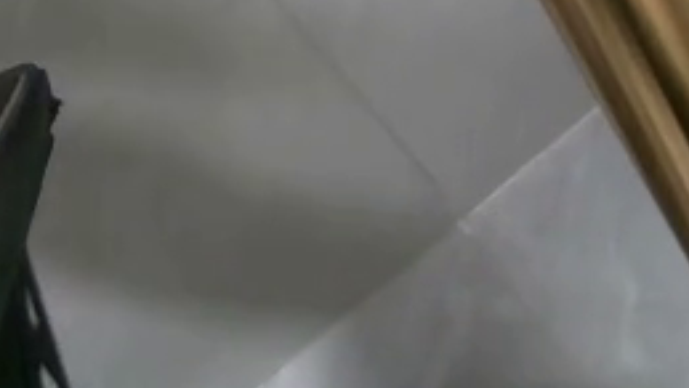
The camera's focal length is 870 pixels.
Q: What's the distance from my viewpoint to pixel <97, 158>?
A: 71.5 cm.
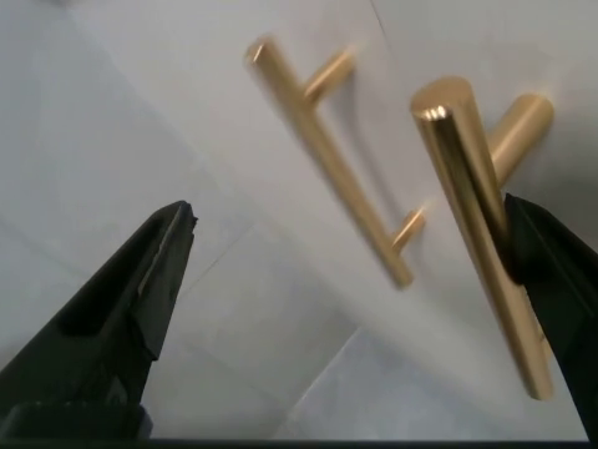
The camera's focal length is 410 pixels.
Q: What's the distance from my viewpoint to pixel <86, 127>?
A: 44.9 cm.
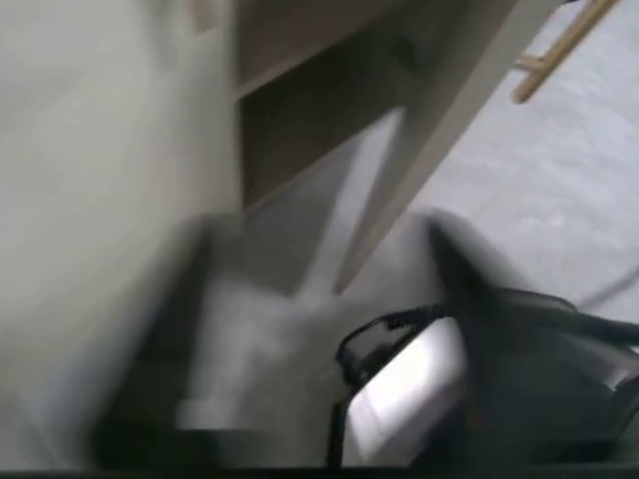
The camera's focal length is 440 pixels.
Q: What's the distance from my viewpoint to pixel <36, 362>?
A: 56.3 cm.
